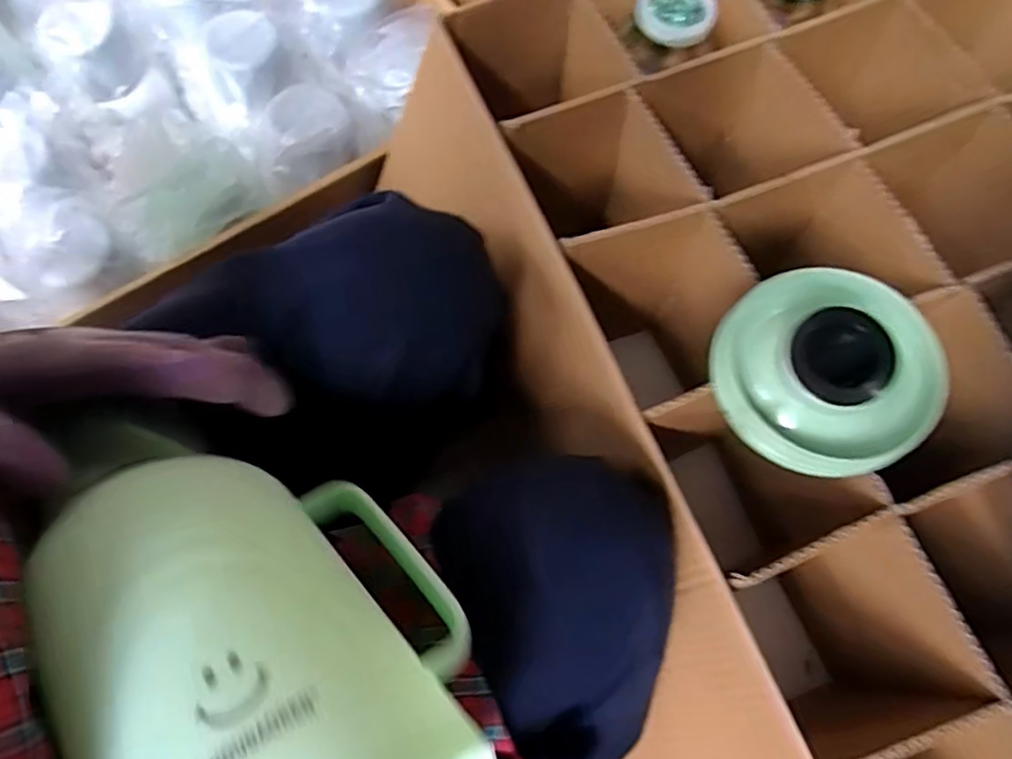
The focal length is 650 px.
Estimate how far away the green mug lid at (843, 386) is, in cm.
38.8
